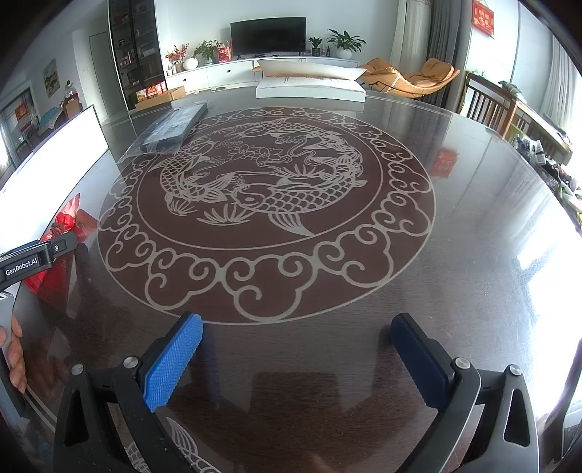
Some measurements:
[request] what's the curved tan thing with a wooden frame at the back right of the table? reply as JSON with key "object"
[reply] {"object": "chair"}
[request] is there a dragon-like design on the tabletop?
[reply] Yes, there is.
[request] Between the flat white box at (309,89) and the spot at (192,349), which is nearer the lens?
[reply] The spot at (192,349).
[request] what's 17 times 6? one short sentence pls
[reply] 17 times 6 is 102.
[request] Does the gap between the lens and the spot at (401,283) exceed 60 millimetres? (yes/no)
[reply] Yes.
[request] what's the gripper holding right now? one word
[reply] Nothing
